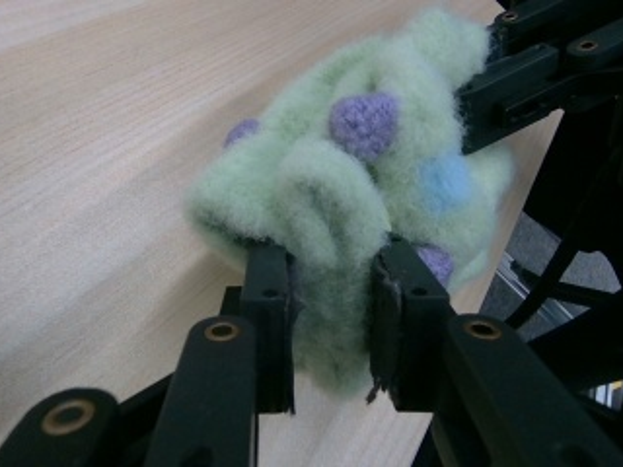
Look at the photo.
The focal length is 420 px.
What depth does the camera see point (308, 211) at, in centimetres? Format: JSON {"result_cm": 8.6}
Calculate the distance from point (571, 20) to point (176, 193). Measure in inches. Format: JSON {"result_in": 6.2}
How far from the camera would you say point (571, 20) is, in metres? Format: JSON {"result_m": 0.159}
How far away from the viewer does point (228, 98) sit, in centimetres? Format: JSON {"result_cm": 17.1}
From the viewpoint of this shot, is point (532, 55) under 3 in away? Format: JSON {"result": false}
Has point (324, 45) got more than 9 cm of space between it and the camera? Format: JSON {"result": true}
